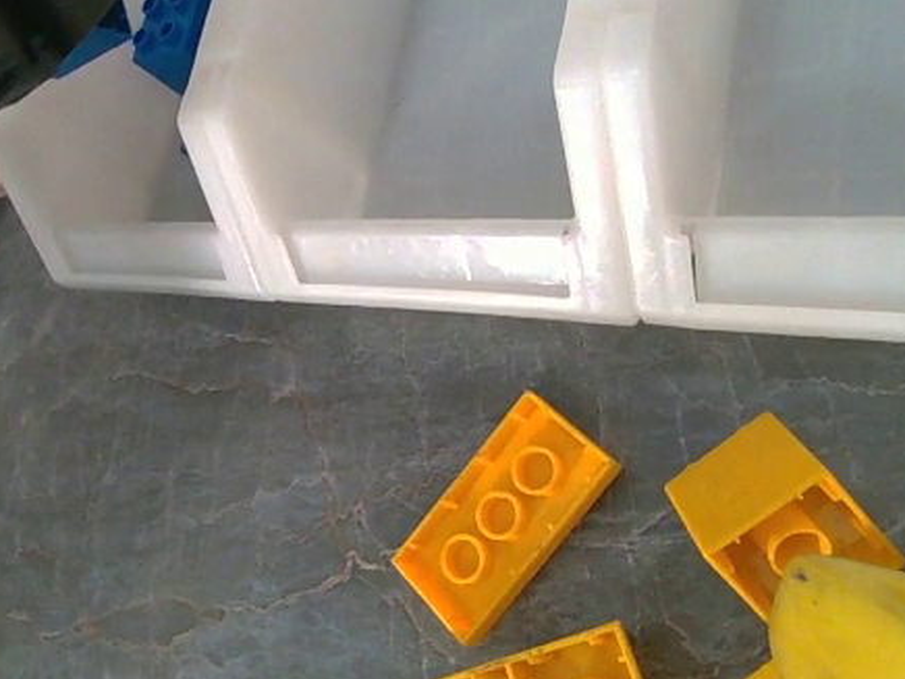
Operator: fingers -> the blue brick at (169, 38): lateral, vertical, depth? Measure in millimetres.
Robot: Reaching the blue brick at (169, 38) means the fingers travel 79 mm left, 21 mm up and 269 mm forward.
